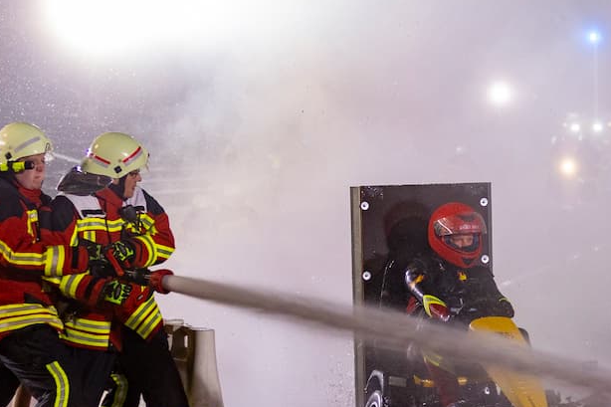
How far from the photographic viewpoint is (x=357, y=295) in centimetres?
735

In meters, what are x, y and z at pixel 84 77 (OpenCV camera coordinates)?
(-7.25, -4.14, 38.63)

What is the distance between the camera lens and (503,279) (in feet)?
59.4

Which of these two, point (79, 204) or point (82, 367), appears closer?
point (82, 367)

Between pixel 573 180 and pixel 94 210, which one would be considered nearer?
pixel 94 210

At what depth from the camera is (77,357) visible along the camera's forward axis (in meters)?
6.20

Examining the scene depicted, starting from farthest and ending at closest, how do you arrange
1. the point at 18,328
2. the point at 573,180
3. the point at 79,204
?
the point at 573,180 → the point at 79,204 → the point at 18,328

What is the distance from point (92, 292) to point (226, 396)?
273cm

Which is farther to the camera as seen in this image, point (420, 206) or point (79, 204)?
point (79, 204)

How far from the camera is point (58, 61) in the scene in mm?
38402

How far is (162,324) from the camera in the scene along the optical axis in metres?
6.50

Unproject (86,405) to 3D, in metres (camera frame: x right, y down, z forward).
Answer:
(-1.14, 1.06, 6.11)

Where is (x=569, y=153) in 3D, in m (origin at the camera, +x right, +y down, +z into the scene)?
(8.03, -1.51, 34.94)

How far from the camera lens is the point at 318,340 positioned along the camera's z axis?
1001 cm

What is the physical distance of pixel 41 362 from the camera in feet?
19.8

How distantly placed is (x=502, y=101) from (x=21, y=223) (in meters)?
34.0

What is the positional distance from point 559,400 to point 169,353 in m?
2.24

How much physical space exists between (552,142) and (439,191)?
2943 centimetres

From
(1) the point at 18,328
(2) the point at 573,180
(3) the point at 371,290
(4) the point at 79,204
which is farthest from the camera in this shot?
(2) the point at 573,180

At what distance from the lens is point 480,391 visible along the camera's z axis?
6668 millimetres

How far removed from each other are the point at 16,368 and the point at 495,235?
20834 millimetres

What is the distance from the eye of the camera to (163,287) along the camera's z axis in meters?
6.35

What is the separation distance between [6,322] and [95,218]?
747mm
